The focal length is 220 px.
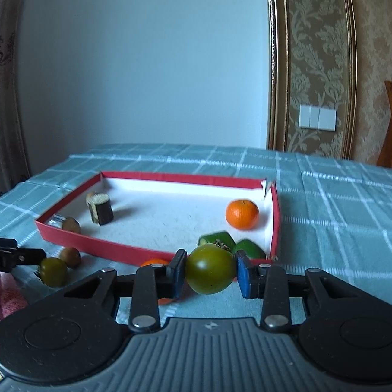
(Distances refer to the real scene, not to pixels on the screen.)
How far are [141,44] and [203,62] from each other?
0.278m

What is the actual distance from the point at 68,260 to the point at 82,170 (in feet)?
1.265

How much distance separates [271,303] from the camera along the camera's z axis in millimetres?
63

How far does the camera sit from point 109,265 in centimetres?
24.2

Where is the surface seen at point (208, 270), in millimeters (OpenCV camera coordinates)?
(7, 41, 119)

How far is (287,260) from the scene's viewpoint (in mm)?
236

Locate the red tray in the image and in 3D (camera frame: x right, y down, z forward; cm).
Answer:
[152, 253], at (-4.2, 5.6, 21.3)

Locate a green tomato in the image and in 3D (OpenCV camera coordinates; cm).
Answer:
(210, 273), at (0.7, 4.2, 11.8)

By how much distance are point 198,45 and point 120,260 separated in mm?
863

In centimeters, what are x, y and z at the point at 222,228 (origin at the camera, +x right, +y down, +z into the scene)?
(3.5, 4.3, 30.0)

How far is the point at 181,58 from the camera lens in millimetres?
795

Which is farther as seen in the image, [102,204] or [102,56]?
[102,56]

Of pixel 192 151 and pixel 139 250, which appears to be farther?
pixel 192 151

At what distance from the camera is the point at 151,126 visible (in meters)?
0.925

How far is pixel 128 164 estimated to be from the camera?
56.9cm

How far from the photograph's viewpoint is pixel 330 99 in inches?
29.38

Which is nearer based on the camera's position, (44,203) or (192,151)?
(44,203)

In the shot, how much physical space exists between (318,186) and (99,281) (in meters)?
0.449

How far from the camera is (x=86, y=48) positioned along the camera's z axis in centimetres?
77.8
